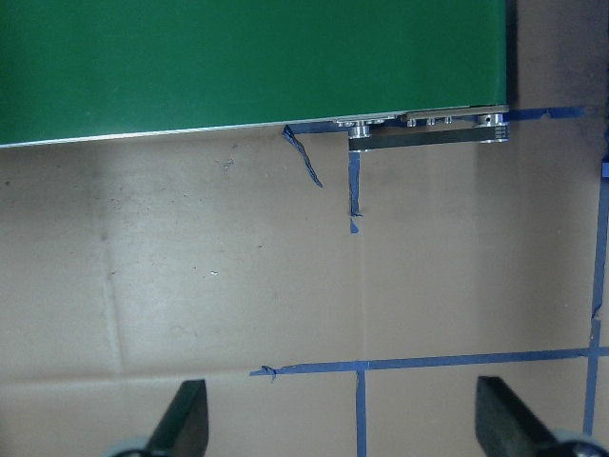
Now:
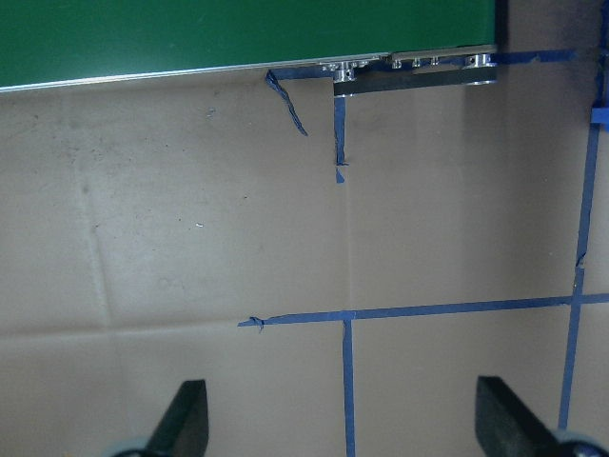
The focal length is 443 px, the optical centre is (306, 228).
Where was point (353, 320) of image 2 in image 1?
[367, 370]
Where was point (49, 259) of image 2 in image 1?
[64, 305]
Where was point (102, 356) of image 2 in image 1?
[112, 404]
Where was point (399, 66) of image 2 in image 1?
[413, 124]
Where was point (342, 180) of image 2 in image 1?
[356, 230]
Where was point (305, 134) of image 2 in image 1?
[321, 186]
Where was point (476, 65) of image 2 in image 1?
[488, 124]
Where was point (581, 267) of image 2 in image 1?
[597, 318]
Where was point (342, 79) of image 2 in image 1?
[357, 135]
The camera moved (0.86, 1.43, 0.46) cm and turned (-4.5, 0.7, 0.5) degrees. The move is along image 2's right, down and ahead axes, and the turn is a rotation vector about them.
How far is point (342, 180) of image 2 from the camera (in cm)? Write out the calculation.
Match in image 1: (356, 230)
Lens distortion: small
Without the rotation = (356, 230) rotated by (4.5, -0.7, -0.5) degrees = (351, 195)
Disparity in y = 195 − 180 = 15 px
Pixels from centre = 195 − 228 = -33 px
Depth = (focal length × move down − pixels from centre × move ahead) / disparity = (443 × 1.43 − (-33) × 0.46) / 15 = (633.49 − (-15.18)) / 15 = 648.67 / 15 = 43.2 cm
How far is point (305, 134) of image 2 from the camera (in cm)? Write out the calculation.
Match in image 1: (321, 186)
Lens distortion: small
Without the rotation = (321, 186) rotated by (4.5, -0.7, -0.5) degrees = (315, 150)
Disparity in y = 150 − 134 = 16 px
Pixels from centre = 150 − 228 = -78 px
Depth = (focal length × move down − pixels from centre × move ahead) / disparity = (443 × 1.43 − (-78) × 0.46) / 16 = (633.49 − (-35.88)) / 16 = 669.37 / 16 = 41.8 cm
